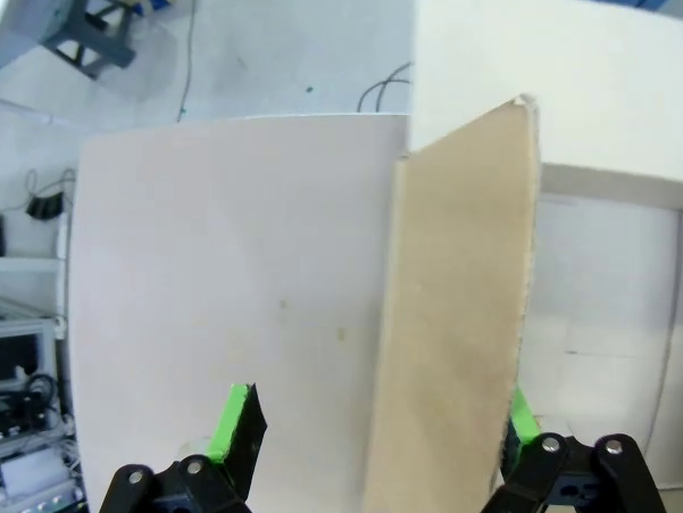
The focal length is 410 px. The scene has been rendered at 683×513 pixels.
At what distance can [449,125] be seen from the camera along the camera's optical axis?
0.23 metres

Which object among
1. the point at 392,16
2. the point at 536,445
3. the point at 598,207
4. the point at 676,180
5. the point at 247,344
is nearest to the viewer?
the point at 536,445

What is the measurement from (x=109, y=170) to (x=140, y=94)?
4.739ft

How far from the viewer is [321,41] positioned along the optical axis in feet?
4.39

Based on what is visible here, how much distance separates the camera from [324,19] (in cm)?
133.6

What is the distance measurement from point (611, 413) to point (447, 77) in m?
0.29

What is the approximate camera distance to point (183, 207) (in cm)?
39.6

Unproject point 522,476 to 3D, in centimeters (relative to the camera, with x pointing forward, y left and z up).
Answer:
(7.6, -4.0, -4.8)

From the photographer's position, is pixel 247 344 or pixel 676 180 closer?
pixel 676 180

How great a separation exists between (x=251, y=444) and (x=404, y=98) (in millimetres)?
1277

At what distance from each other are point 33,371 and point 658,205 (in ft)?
7.07

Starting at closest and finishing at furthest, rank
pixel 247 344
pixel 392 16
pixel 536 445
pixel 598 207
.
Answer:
1. pixel 536 445
2. pixel 598 207
3. pixel 247 344
4. pixel 392 16

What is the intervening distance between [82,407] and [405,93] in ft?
3.96

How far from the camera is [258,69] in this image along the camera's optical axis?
1.41m

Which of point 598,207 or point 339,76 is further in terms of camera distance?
point 339,76

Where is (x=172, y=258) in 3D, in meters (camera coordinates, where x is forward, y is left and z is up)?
(0.399, 0.174, -0.002)

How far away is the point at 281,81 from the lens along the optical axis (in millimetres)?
1378

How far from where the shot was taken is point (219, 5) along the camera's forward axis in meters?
1.48

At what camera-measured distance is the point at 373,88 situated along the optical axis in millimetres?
1278

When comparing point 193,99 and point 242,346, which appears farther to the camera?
point 193,99

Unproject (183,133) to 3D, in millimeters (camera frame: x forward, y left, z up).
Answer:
(399, 166, 129)

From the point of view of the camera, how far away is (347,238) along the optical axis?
13.59 inches

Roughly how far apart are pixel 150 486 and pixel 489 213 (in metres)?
0.12
